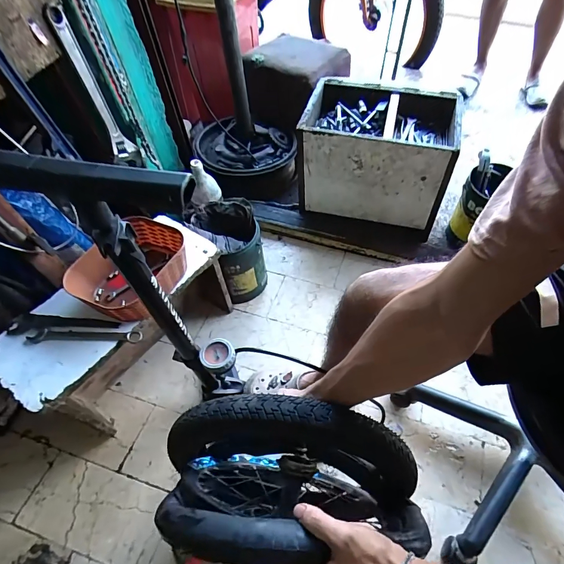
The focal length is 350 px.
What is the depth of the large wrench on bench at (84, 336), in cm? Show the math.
Edges: (26, 336), (143, 336)
Real size ~ 22.1 cm
Apparent size = 143 - 26 = 117 px
Distance from the camera = focal length * real size / apparent size = 350 * 22.1 / 117 = 66.1 cm
